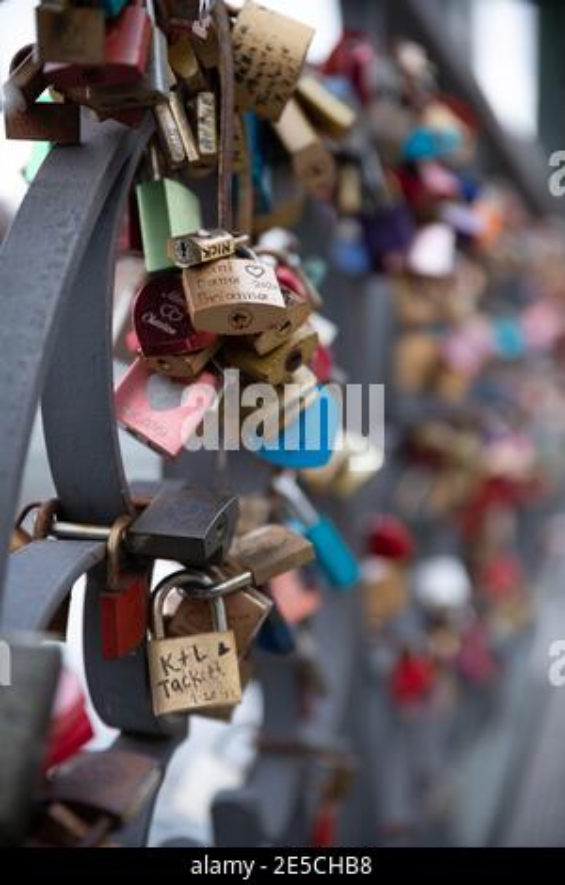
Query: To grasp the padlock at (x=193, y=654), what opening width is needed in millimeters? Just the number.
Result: 37
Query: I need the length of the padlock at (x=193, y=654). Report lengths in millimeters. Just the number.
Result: 59
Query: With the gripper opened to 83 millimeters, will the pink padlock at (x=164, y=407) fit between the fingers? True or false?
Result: True.
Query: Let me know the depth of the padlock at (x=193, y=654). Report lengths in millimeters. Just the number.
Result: 612
